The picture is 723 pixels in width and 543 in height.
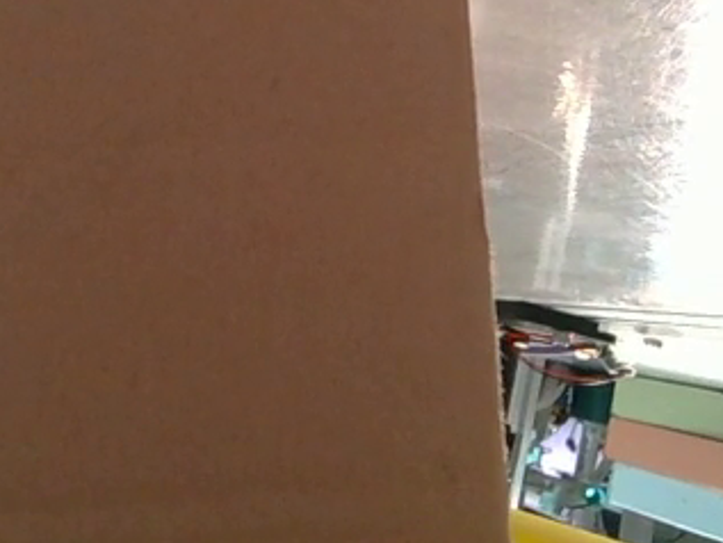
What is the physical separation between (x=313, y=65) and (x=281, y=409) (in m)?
0.026

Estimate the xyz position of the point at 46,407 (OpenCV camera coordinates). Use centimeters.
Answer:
(-2.3, 1.0, 6.3)

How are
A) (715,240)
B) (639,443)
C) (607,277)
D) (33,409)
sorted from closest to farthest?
(33,409)
(715,240)
(607,277)
(639,443)

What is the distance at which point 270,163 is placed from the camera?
0.067 m

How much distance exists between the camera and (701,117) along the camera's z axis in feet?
0.505

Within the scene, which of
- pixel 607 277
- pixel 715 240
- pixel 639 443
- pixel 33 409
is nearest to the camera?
pixel 33 409

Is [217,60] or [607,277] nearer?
[217,60]

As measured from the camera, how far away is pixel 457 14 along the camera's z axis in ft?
0.234

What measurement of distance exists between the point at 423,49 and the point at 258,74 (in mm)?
13

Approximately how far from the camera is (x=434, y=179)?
0.232 ft

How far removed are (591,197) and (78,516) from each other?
183 mm

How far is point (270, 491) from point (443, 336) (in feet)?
0.058

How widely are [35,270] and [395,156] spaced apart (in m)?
0.029

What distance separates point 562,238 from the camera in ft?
0.966

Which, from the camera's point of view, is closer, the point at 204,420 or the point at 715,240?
the point at 204,420

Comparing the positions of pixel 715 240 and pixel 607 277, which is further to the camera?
pixel 607 277

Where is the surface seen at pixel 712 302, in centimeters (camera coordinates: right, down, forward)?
(13.1, 1.1, 36.4)

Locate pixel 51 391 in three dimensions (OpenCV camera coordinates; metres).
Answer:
(-0.022, 0.009, 0.063)

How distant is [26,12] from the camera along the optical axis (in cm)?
6.3

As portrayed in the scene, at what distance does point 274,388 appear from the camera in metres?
0.067

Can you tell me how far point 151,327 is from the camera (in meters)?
0.065

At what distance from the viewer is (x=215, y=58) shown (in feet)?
0.217

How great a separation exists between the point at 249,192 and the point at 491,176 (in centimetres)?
16.6
